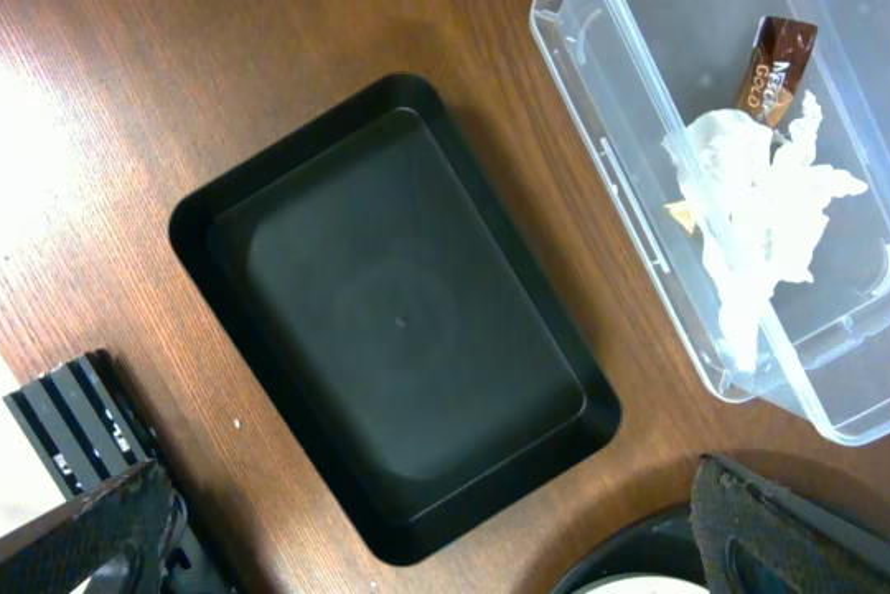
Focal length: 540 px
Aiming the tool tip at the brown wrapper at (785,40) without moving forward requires 234 millimetres right and 71 millimetres up.
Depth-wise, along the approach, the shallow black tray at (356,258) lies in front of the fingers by 267 millimetres.
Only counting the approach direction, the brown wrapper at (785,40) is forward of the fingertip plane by 324 millimetres.
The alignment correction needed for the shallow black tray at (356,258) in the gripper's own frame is 54 millimetres left and 63 millimetres down.
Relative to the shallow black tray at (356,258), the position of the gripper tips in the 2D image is lower.
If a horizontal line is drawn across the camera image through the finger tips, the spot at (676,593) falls below it.
